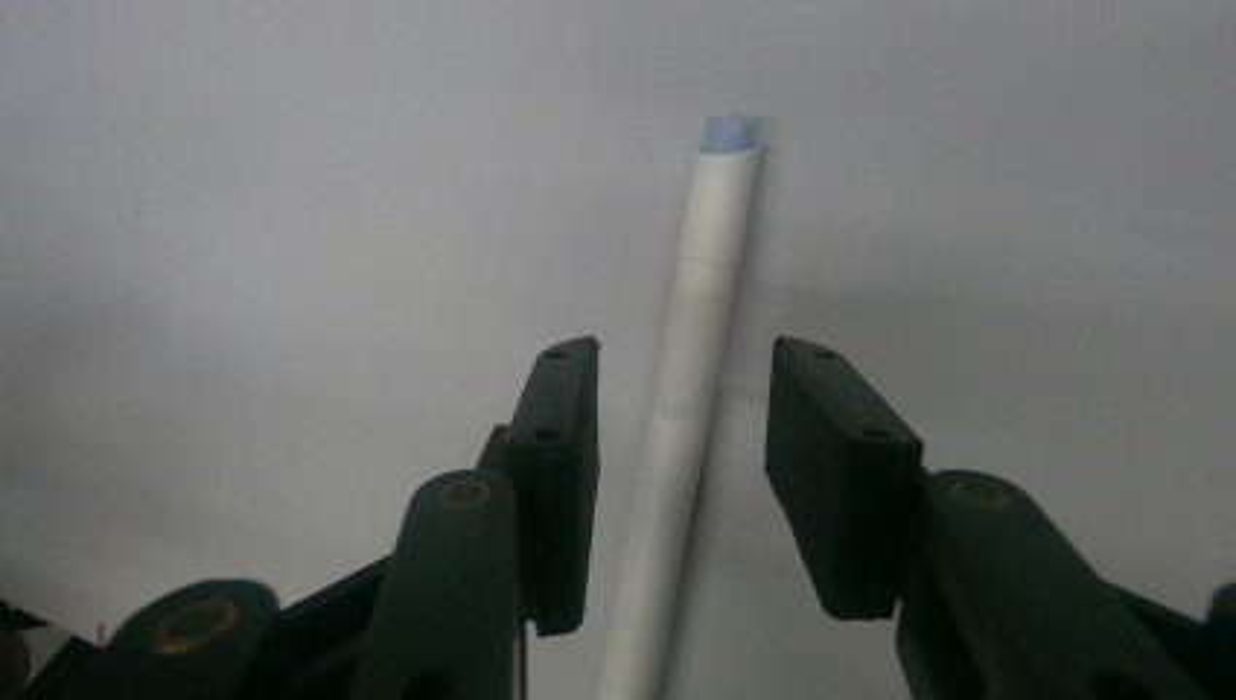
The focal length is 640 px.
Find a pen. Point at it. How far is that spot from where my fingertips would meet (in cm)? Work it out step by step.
Where the fingertips would meet: pixel (667, 386), depth ≈ 11.2 cm
Pen: pixel (686, 424), depth ≈ 13.2 cm
Ahead = object depth - fingertip depth = 13.2 - 11.2 = 2.0 cm
Right of the fingertips ≈ 0.6 cm
Down from the fingertips ≈ 0.9 cm
Distance = √(ahead² + right² + down²) = √(2.0² + 0.6² + 0.9²) = 2.3 cm
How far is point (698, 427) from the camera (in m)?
0.133
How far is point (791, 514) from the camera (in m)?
0.090
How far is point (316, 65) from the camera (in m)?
0.166
